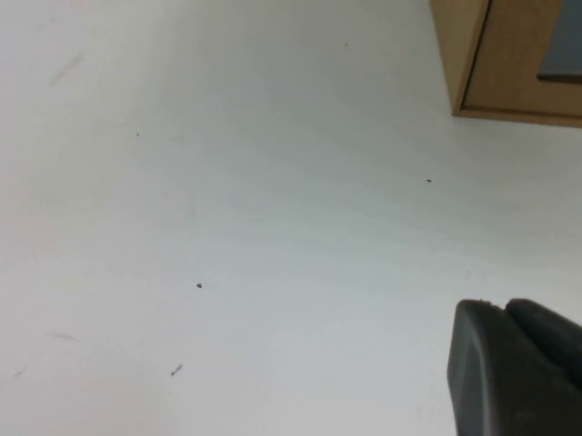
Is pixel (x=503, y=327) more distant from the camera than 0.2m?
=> nope
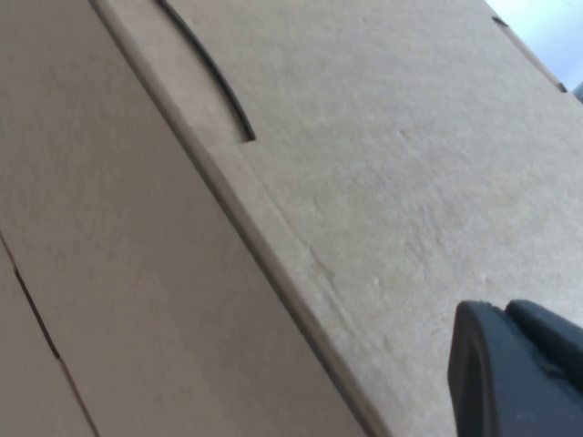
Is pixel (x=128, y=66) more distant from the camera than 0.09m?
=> yep
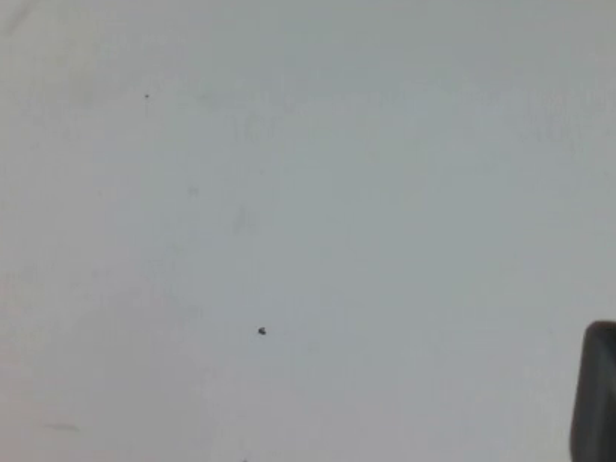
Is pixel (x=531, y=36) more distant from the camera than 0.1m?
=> yep
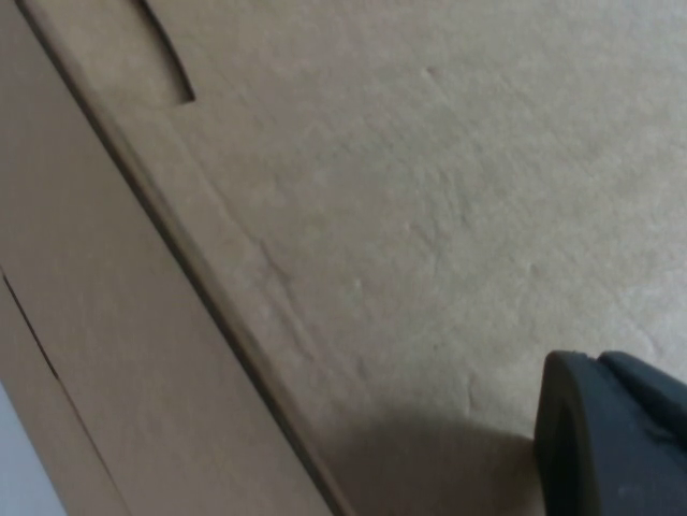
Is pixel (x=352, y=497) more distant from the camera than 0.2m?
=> nope
